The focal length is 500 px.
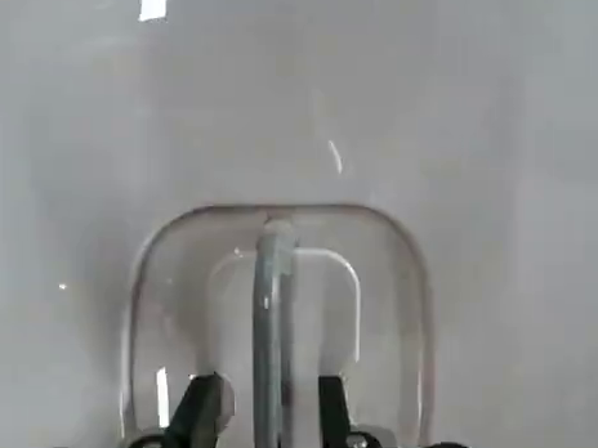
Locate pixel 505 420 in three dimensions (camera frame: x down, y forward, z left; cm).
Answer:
(6.7, 16.9, -7.0)

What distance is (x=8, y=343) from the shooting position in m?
0.143

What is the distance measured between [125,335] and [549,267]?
0.447 feet

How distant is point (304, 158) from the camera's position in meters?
0.146

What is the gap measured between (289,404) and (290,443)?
13 millimetres

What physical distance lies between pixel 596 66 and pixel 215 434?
160 millimetres

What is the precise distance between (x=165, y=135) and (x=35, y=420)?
0.094 meters

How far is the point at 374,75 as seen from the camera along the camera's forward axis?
0.143 metres

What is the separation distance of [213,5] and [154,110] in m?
0.033

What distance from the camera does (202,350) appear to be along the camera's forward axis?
0.154 m

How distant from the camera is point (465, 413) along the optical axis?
0.166m

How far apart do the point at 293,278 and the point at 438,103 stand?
0.224 ft

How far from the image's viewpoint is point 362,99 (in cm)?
14.4

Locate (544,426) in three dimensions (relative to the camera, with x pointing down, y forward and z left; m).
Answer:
(0.071, 0.173, -0.085)

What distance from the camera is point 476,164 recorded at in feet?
0.500

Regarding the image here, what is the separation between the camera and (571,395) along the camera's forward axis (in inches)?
6.78

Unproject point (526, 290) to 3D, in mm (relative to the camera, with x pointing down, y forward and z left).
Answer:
(22, 163, -74)

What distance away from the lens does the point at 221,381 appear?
157 millimetres
